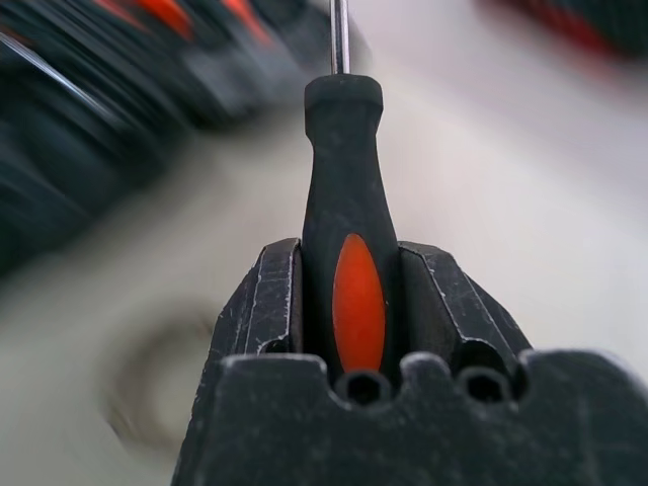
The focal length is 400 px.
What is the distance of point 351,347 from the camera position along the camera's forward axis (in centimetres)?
7.6

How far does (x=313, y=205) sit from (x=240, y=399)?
0.155 ft

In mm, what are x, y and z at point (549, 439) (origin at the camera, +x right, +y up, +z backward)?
(31, -27, -53)

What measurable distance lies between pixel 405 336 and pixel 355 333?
0.011m

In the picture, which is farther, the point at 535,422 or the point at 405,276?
the point at 405,276

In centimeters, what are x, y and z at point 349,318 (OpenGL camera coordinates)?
(0.6, -1.5, -7.9)

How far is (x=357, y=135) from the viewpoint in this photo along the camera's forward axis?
9.4 cm

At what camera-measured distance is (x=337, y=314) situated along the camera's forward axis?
0.079 m

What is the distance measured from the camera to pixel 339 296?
8.0cm

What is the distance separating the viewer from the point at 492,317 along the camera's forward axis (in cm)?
6.7

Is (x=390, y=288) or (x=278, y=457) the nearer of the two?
(x=278, y=457)

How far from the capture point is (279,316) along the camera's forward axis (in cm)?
6.4

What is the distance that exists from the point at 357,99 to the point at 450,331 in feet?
0.197

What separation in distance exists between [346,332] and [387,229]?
0.026 metres

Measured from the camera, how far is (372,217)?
0.088m

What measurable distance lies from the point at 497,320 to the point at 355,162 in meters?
0.046

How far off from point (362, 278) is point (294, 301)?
0.019 meters

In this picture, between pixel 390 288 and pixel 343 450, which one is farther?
pixel 390 288

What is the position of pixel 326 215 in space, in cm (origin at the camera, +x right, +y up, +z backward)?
(0.2, 0.6, -8.8)

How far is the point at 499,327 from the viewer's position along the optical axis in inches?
2.55

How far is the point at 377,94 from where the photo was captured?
10.1 centimetres
